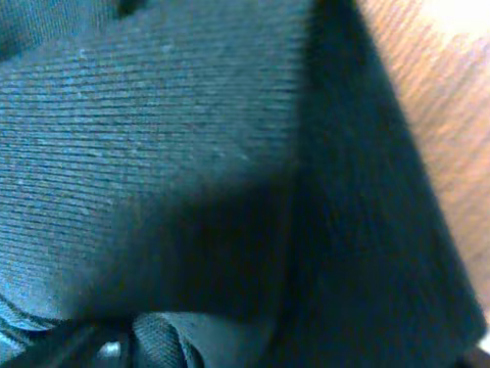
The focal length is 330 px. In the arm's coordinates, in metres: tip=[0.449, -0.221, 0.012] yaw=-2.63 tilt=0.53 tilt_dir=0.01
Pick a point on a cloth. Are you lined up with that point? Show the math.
Cloth: at (180, 182)
Going straight down, the gripper lands at: (255, 302)
Error right in the picture ≈ -0.015 m
Error up in the picture ≈ 0.036 m
Picture right, in the arm's axes = (cos(yaw), sin(yaw)) = (cos(-2.63), sin(-2.63)) = (-0.872, -0.490)
Picture up, in the arm's axes = (-sin(yaw), cos(yaw)) = (0.490, -0.872)
Move = error right × picture right + error up × picture up = -0.015 × (-0.872, -0.490) + 0.036 × (0.490, -0.872) = (0.031, -0.024) m
Target = tip + move = (0.449, -0.221) + (0.031, -0.024) = (0.480, -0.245) m
Length of the move = √(0.031² + (-0.024)²) = 0.039 m
Lined up (within 0.02 m)? 0.039 ≥ 0.02, so no
